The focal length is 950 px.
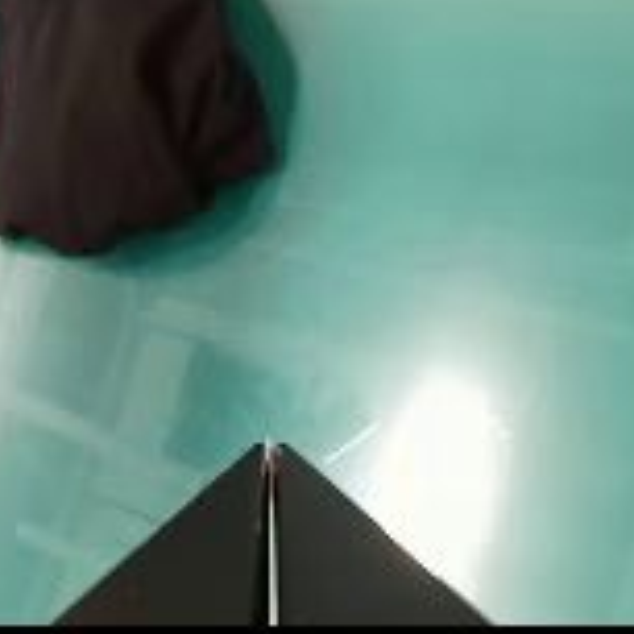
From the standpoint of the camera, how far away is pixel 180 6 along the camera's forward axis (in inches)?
20.41

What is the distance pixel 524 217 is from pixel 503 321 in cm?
5.1

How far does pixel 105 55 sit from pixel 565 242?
26.1 cm

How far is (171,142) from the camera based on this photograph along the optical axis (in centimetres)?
51.2

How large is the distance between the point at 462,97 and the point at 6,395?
329 millimetres

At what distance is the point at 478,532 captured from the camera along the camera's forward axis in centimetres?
44.7

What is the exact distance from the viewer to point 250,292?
1.727 feet

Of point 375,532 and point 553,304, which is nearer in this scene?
point 375,532

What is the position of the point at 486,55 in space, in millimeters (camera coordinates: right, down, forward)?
(86, -133, 497)

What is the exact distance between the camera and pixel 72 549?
53.8cm

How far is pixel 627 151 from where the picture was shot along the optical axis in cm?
45.7

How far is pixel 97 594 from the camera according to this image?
108 mm

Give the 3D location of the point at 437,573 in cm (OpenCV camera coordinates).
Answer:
(5.6, 12.0, 45.1)

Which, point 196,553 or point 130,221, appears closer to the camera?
point 196,553

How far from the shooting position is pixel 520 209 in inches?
18.57

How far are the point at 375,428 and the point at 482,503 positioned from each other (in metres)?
0.064

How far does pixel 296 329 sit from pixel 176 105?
138 millimetres

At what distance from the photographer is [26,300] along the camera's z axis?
0.598 metres

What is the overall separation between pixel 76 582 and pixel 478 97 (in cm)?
34.5

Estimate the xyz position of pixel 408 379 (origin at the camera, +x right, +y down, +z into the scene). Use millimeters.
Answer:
(45, 31, 478)

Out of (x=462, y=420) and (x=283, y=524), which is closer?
(x=283, y=524)
